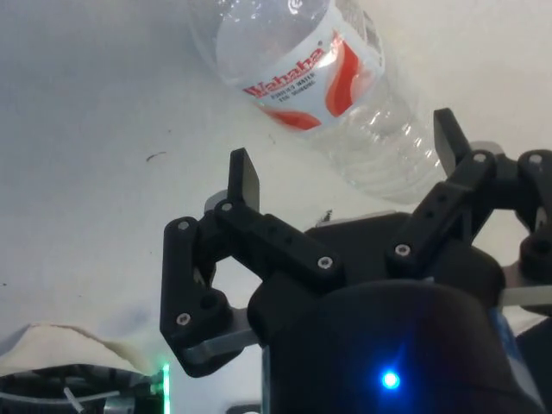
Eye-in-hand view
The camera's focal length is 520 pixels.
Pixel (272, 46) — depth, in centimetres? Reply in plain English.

The estimated depth of pixel (272, 46) from the camera is 22.2 cm.

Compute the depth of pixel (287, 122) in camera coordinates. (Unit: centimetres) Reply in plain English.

The camera sees pixel (287, 122) at a depth of 25.6 cm.

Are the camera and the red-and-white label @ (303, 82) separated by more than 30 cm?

no

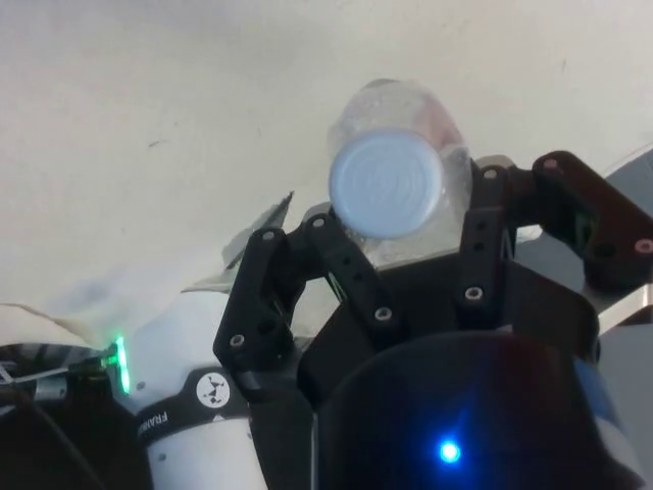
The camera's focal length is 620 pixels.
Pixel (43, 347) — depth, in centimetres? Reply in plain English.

The estimated depth of pixel (43, 347) from the camera is 70.4 cm.

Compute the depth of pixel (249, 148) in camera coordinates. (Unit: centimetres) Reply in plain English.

The camera sees pixel (249, 148) at a depth of 49.8 cm.

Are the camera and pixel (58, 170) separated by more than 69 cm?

no

